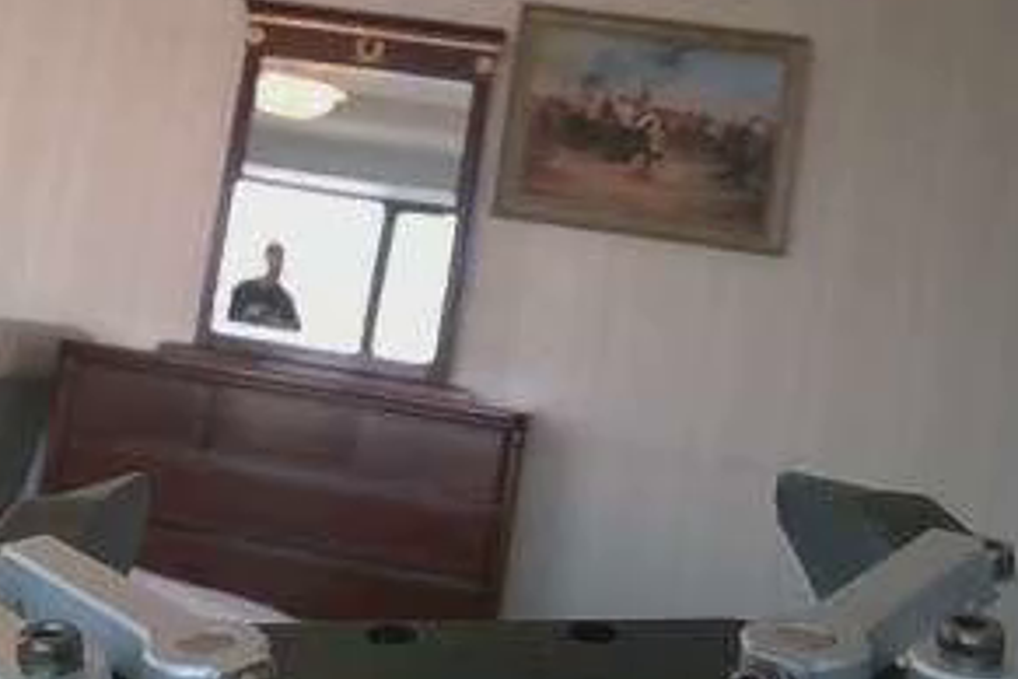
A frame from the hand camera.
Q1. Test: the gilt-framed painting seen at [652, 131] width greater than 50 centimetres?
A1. yep

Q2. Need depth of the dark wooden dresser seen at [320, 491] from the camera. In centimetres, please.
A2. 323.8 centimetres

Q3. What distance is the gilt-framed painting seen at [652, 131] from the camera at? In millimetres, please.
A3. 3729 millimetres

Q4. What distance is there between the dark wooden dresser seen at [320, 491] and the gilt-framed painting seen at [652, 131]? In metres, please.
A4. 1.322 metres

